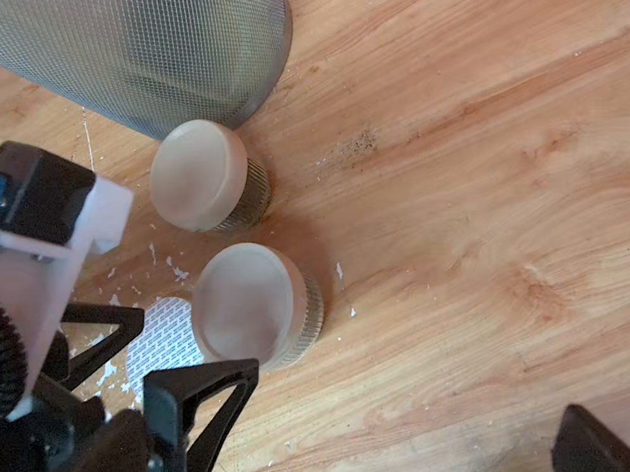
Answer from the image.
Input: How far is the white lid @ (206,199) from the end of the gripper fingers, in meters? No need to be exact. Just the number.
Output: 0.26
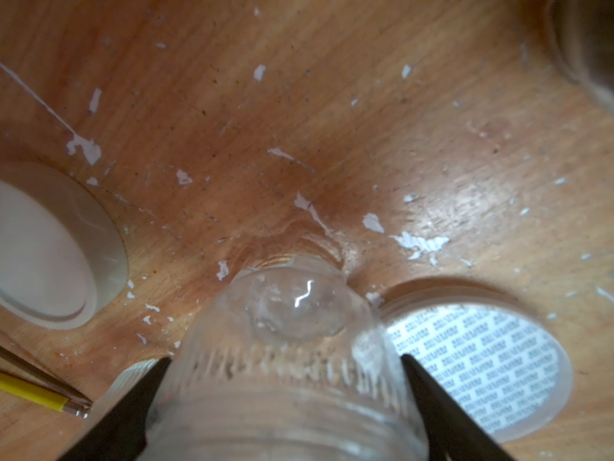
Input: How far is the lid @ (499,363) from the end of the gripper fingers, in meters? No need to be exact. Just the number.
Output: 0.09
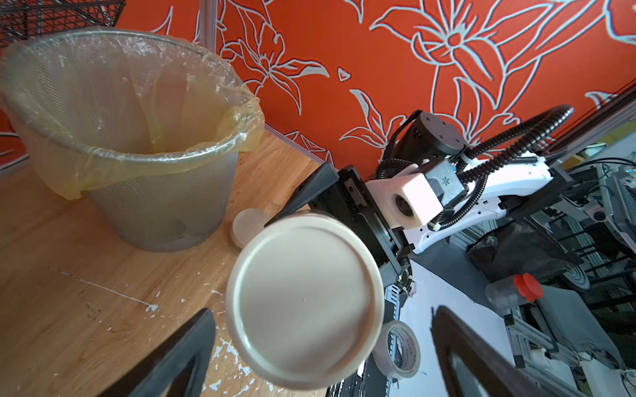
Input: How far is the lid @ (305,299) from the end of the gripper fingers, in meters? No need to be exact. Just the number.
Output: 0.02
